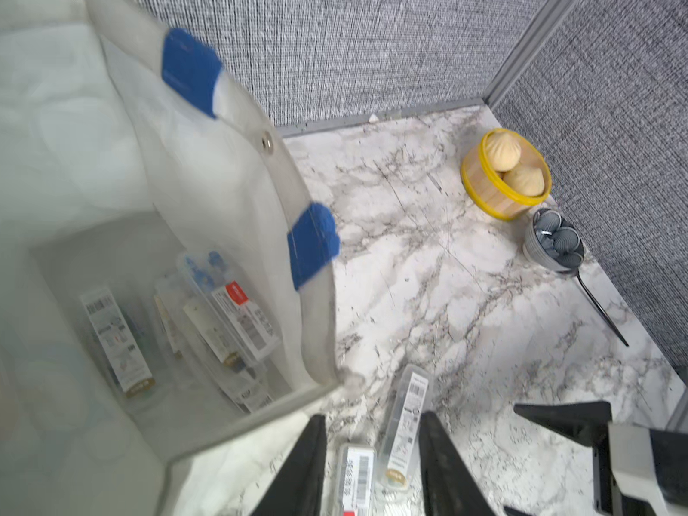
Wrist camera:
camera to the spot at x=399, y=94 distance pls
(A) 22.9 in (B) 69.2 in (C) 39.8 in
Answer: (A) 22.9 in
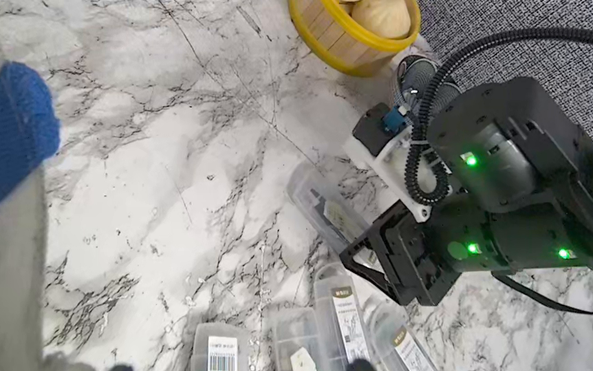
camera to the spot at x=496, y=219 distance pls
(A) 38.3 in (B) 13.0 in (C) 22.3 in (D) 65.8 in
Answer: (B) 13.0 in
